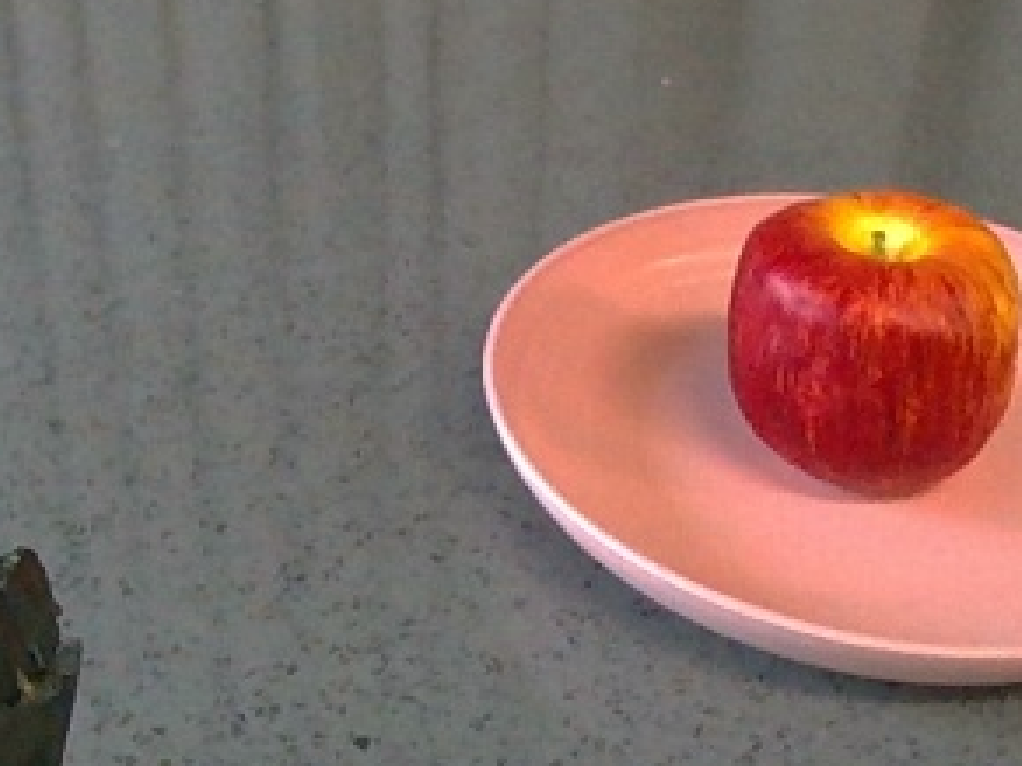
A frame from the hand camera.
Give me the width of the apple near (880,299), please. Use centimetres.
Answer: roughly 7 cm
